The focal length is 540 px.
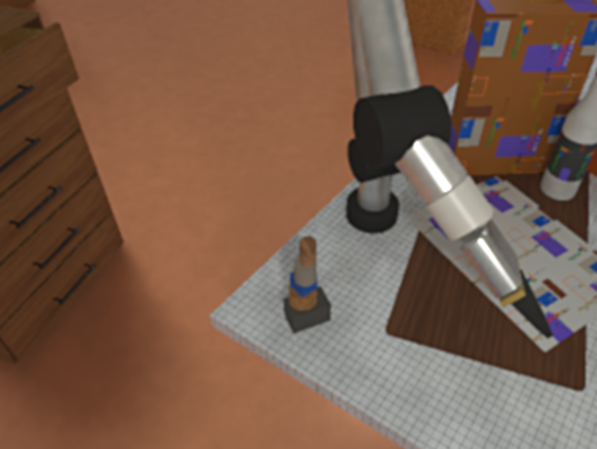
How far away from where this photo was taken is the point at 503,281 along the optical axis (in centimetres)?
44.2

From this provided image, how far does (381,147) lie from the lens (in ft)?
1.501

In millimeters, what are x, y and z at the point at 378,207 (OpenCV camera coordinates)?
(122, -26, 802)

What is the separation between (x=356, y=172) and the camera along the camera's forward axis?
2.511 feet

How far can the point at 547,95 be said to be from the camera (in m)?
0.812

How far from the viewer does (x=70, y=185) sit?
164.7 centimetres

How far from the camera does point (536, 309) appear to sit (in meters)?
0.472

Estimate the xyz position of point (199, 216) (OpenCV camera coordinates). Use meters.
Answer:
(-0.363, -0.027, 2.067)

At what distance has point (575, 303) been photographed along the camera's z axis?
713 millimetres

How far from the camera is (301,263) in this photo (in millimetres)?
629

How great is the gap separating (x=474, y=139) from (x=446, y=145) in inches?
16.69

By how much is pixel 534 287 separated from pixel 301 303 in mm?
342

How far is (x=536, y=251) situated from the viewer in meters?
0.786

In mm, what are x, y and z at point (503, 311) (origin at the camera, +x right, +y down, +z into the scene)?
(282, 119, 708)
